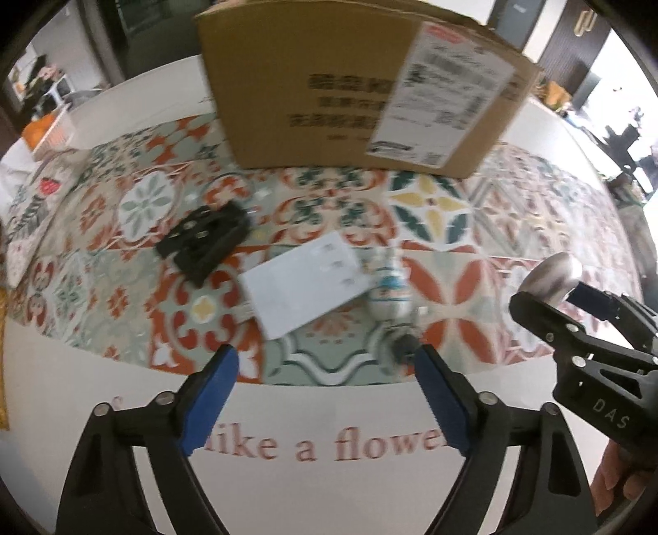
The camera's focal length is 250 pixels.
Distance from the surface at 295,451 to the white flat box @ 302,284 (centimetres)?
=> approx 12 cm
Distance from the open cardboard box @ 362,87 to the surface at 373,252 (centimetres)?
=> approx 12 cm
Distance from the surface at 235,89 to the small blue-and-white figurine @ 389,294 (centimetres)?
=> approx 17 cm
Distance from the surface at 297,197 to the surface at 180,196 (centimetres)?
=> approx 11 cm
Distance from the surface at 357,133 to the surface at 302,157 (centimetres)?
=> approx 5 cm
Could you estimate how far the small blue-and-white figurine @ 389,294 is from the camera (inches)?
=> Roughly 6 in.
